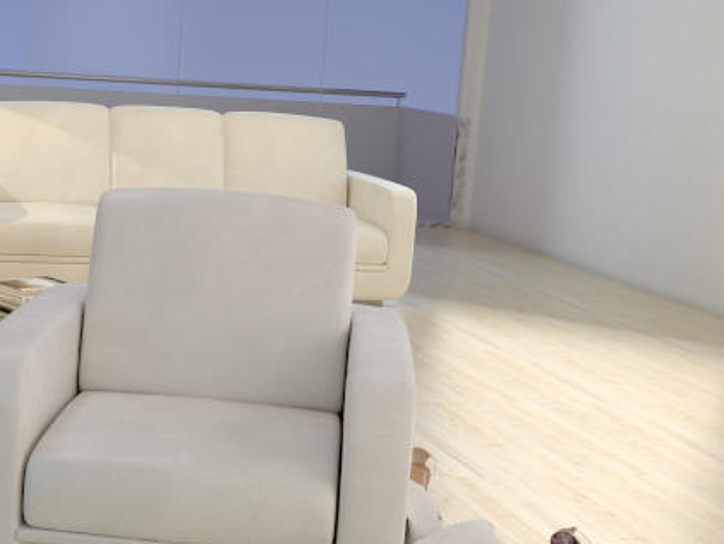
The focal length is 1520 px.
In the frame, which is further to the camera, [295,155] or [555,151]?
[555,151]

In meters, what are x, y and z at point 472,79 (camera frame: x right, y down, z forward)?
(0.75, -1.32, 10.66)

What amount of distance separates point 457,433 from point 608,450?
479 millimetres

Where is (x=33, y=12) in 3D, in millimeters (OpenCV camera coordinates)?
(-2098, -1660, 9603)

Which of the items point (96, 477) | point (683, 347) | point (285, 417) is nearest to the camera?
point (96, 477)

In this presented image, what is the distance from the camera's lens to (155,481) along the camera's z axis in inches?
119

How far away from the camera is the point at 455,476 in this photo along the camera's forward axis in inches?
177

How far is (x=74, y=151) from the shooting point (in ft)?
23.8

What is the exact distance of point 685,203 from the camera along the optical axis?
27.1 feet

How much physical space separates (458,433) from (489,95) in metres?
5.82

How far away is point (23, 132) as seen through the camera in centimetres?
719

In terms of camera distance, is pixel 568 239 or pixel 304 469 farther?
pixel 568 239

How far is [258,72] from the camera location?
400 inches

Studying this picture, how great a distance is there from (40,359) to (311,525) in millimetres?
667

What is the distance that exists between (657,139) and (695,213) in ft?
1.86

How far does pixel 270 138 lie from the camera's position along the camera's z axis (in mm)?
7633

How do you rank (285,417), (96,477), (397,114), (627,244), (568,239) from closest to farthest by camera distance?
(96,477) < (285,417) < (627,244) < (568,239) < (397,114)

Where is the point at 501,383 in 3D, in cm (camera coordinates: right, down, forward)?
(52, 42, 584)

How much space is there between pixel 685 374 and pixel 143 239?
10.8ft

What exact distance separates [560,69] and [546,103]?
26cm

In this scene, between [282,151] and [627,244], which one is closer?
[282,151]

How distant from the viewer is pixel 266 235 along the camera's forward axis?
3.60 metres

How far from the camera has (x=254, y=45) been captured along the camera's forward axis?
1013 cm
